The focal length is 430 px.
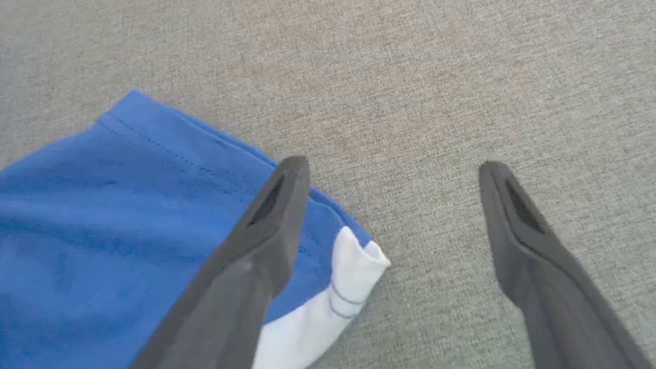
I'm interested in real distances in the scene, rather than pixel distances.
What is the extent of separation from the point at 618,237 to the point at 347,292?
3.42 inches

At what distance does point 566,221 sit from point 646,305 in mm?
32

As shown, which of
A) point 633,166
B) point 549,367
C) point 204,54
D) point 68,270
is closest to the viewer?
point 549,367

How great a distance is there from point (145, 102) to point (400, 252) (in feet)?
0.382

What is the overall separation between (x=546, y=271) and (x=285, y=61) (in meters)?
0.145

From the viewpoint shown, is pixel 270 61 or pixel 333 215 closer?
pixel 333 215

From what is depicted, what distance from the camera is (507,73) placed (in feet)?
0.521

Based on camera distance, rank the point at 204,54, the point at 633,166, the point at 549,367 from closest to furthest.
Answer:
the point at 549,367 < the point at 633,166 < the point at 204,54

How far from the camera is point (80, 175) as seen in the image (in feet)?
0.595

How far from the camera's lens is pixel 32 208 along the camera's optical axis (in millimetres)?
181

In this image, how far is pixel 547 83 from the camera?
0.502 feet

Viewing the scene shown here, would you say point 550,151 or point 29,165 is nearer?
point 550,151

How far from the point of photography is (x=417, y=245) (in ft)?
0.479

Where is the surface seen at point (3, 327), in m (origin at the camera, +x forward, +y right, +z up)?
(0.164, -0.110, -0.048)

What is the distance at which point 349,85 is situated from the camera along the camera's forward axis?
0.175 metres

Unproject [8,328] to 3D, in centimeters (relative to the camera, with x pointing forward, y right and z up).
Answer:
(16.4, -10.9, -4.8)

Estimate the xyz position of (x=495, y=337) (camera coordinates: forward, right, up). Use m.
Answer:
(0.131, 0.050, -0.046)

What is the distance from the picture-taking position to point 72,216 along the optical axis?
0.573 ft

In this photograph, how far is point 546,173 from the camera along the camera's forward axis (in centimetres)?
14.2

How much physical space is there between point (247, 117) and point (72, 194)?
0.073 m

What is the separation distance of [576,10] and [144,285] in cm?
19.7

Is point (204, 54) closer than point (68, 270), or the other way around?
point (68, 270)

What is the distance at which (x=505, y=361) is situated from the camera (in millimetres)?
129
